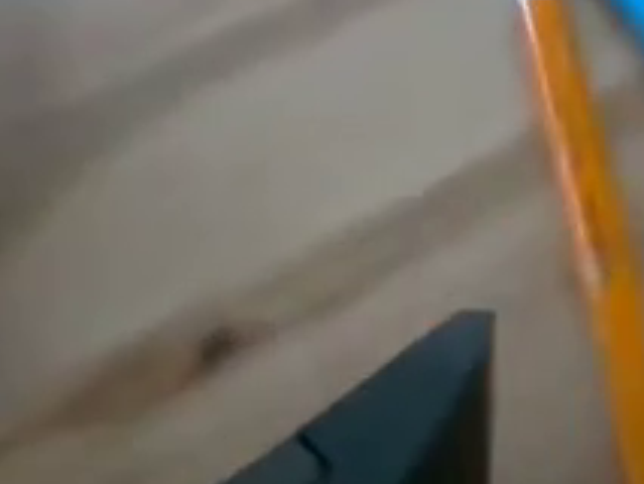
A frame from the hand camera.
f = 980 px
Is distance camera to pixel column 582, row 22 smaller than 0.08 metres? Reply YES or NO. NO
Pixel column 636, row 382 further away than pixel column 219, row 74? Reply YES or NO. NO
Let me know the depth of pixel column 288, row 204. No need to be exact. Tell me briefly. Close to 0.14 metres.
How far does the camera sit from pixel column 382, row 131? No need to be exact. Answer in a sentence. It's about 0.14 metres away.
